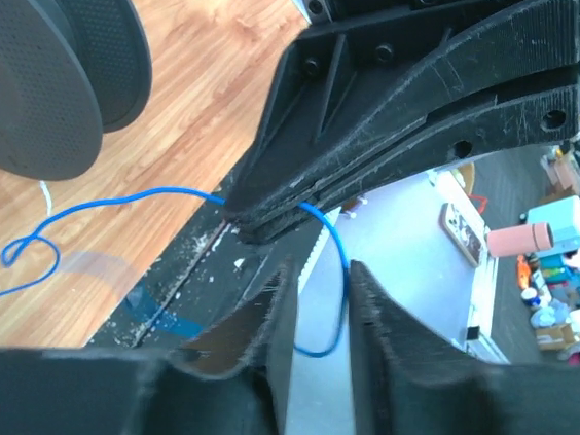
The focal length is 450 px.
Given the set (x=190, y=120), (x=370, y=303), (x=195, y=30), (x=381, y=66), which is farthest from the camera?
(x=195, y=30)

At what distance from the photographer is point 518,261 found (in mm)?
3391

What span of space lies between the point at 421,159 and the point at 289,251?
0.433m

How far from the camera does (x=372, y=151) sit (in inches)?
5.52

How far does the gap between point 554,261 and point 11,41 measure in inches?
159.21

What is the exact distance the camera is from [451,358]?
70 mm

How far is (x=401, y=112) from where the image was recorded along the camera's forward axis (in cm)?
13.6

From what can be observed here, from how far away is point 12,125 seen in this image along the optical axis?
1.053ft

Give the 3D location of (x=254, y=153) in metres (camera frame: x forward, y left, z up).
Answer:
(0.153, 0.012, 0.022)

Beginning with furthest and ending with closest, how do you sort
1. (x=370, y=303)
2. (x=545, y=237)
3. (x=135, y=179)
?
(x=545, y=237)
(x=135, y=179)
(x=370, y=303)

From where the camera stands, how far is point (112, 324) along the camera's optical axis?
420 millimetres

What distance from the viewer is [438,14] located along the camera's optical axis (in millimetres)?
139

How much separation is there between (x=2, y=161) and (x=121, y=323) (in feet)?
0.558

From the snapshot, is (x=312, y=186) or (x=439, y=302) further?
(x=439, y=302)

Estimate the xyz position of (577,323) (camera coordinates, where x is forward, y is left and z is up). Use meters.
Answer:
(3.196, -2.180, -0.805)

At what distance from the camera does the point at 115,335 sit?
0.422m

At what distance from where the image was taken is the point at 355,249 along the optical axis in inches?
26.52

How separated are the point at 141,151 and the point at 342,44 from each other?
37.1cm

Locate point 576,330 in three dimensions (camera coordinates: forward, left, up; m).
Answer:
(3.148, -2.139, -0.847)

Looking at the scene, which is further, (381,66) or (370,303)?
(381,66)

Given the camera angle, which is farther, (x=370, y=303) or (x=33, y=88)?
(x=33, y=88)

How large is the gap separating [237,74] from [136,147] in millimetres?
203

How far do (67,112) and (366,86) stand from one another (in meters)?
0.219
